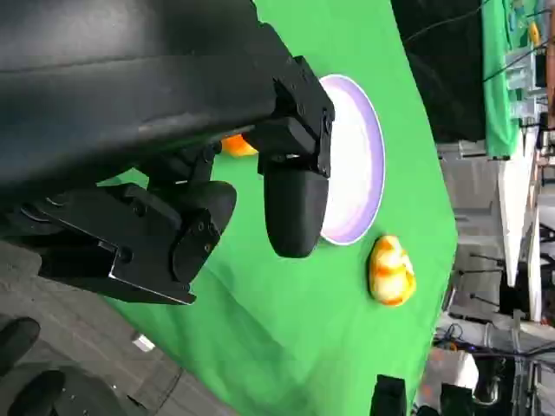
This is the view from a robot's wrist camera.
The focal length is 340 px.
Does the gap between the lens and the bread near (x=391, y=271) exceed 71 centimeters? nope
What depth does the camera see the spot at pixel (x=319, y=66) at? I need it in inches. Roughly 15.7 inches.
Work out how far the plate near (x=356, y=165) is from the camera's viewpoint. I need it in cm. Depth: 45.5 centimeters.
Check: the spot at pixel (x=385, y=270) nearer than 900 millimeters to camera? yep
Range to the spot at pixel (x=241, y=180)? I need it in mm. Around 308 millimeters.
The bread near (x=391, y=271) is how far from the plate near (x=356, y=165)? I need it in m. Close to 0.156 meters.
